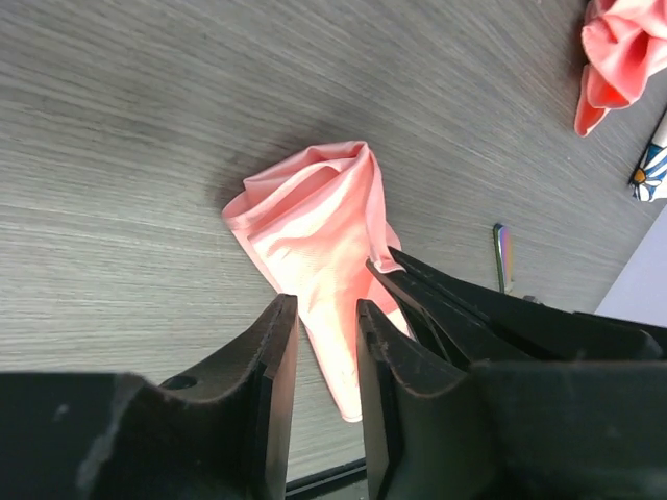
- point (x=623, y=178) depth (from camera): 509mm
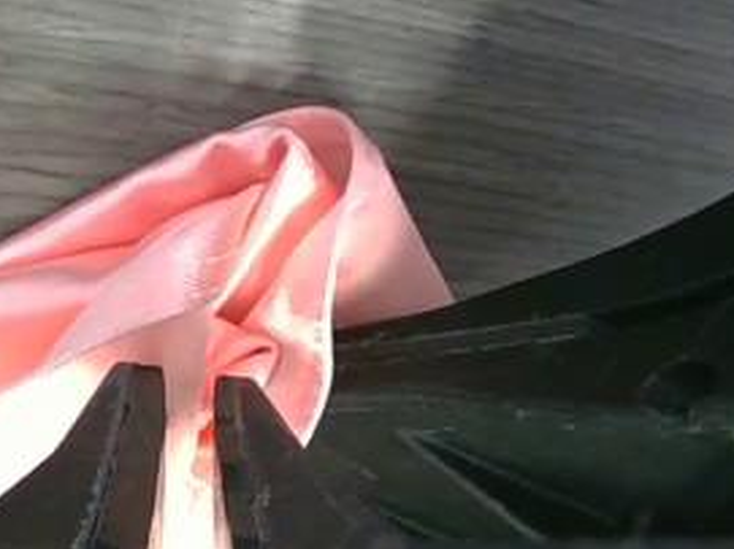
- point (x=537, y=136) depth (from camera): 194mm
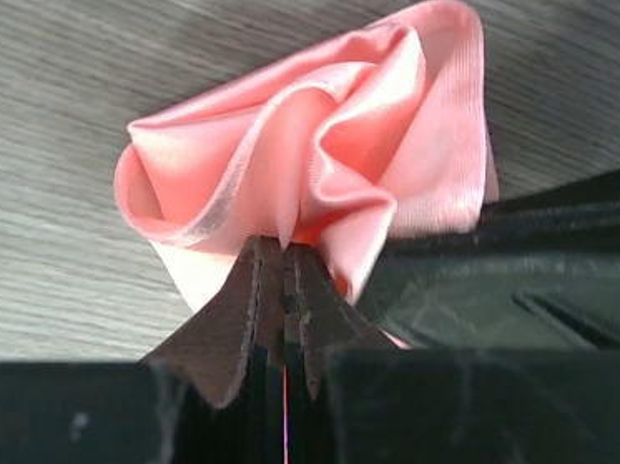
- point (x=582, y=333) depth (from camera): 133mm
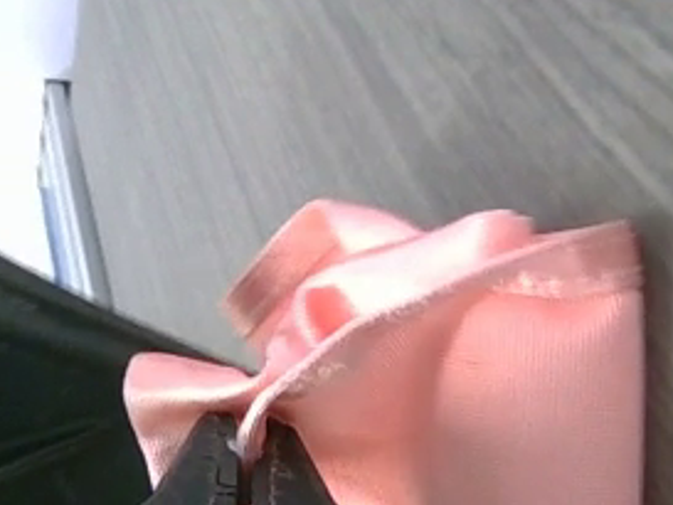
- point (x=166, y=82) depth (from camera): 345mm
